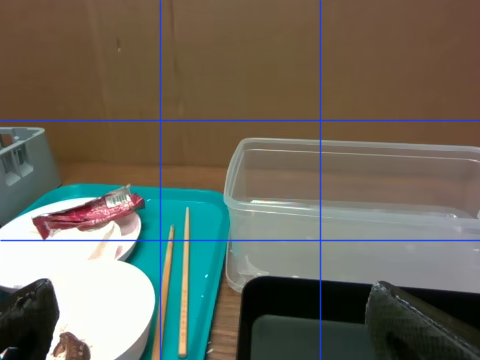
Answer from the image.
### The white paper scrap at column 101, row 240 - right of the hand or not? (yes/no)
no

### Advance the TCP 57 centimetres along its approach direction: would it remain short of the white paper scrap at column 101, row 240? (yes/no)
no

